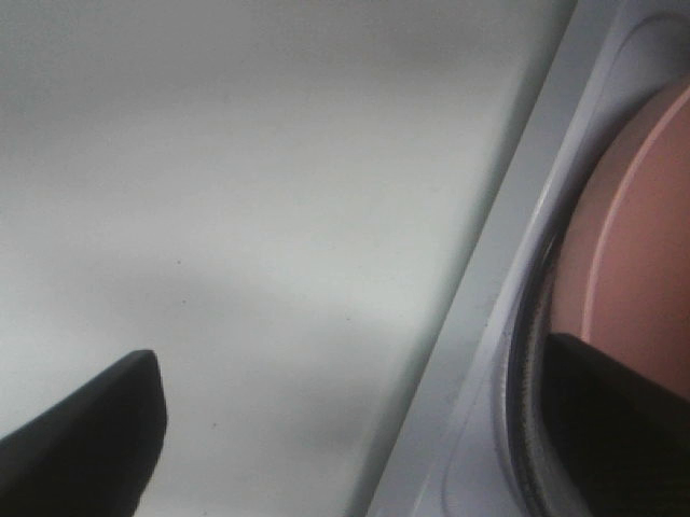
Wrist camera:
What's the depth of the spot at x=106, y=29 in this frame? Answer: around 198 mm
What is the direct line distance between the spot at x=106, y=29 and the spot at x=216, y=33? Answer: around 39 mm
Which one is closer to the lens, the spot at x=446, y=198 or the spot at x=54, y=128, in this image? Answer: the spot at x=54, y=128
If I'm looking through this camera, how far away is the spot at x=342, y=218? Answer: around 238 mm
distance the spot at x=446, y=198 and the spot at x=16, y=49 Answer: around 180 mm
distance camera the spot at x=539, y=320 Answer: around 210 mm
